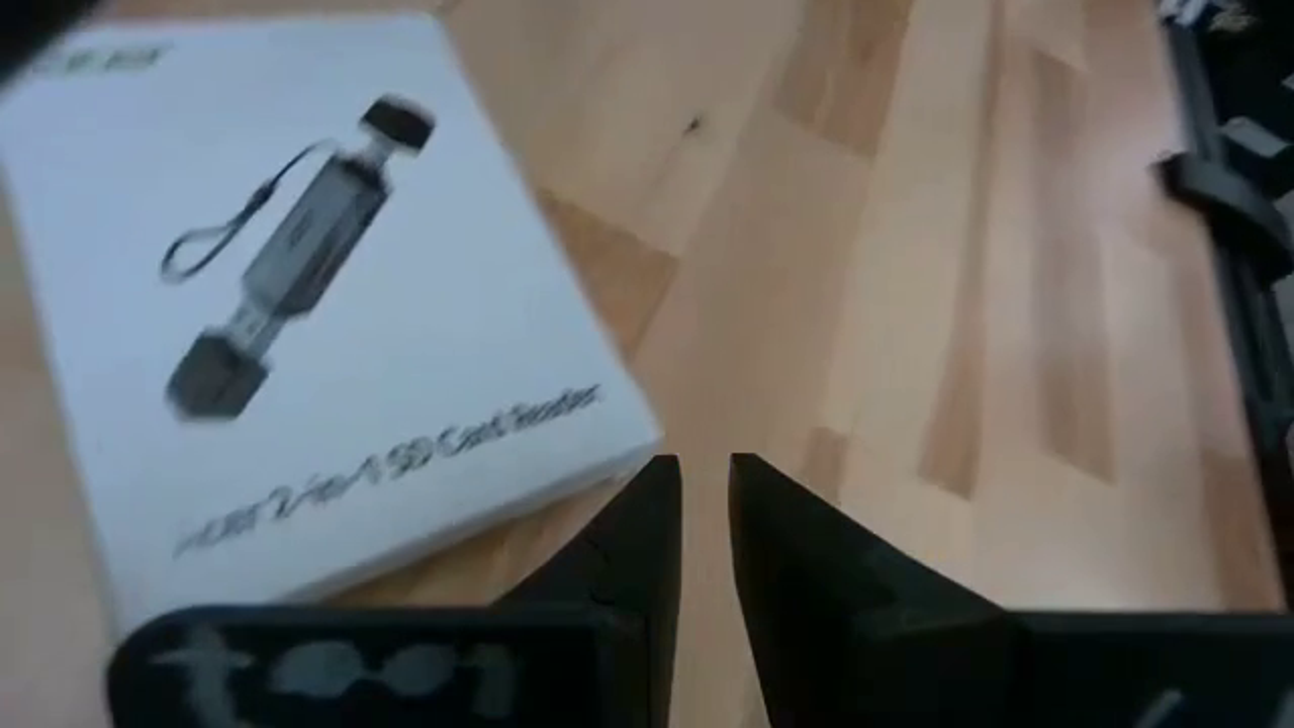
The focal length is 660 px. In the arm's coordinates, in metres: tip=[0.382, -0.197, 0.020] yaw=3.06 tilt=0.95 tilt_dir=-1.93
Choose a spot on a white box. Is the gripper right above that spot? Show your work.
White box: at (441, 407)
Spot straight below the gripper: (652, 533)
Error right in the image ~ -0.044 m
Error up in the image ~ 0.011 m
Image right, in the arm's axes = (cos(yaw), sin(yaw)) = (cos(3.06), sin(3.06)) = (-0.997, 0.082)
Image up, in the arm's axes = (-sin(yaw), cos(yaw)) = (-0.082, -0.997)
Move = error right * image right + error up * image up = -0.044 * (-0.997, 0.082) + 0.011 * (-0.082, -0.997) = (0.043, -0.015) m
New position = tip + move = (0.382, -0.197) + (0.043, -0.015) = (0.425, -0.212) m
Distance to move = sqrt(0.043**2 + (-0.015)**2) = 0.046 m
Lined up (within 0.02 m)? 0.046 >= 0.02, so no
